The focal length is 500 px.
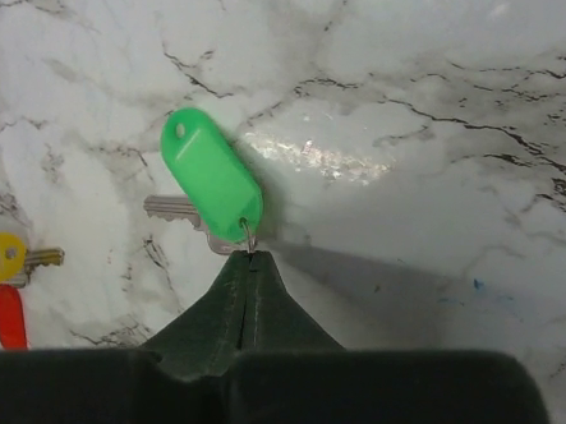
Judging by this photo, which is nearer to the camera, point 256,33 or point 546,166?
point 546,166

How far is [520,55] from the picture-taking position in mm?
112

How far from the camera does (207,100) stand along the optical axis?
158 mm

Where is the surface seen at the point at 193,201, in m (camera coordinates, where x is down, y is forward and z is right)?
(-0.004, 0.159, -0.028)

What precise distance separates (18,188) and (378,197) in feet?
0.557

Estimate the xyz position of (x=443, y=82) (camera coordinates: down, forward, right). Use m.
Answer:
(-0.031, 0.121, 0.039)

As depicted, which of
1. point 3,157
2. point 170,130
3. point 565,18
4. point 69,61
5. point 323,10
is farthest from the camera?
point 3,157

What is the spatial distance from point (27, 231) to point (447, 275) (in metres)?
0.189

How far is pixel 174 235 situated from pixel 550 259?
12.0 cm

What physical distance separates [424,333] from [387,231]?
0.031 metres

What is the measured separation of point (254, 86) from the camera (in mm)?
148

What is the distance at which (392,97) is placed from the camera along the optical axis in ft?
0.422

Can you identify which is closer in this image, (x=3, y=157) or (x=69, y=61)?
(x=69, y=61)

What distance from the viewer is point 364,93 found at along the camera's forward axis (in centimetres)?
13.2

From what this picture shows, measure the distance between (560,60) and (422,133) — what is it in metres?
0.034

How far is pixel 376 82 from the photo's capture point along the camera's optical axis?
0.129 meters

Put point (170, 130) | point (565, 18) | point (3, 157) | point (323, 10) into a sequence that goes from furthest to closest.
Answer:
point (3, 157) > point (170, 130) > point (323, 10) > point (565, 18)

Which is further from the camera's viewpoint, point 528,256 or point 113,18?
point 113,18

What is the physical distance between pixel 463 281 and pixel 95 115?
0.459ft

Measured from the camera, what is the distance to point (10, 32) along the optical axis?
196 millimetres

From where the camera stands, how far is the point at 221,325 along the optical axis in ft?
0.298

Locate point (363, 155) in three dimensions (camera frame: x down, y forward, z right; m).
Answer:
(-0.016, 0.137, 0.022)

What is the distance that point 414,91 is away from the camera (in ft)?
0.411
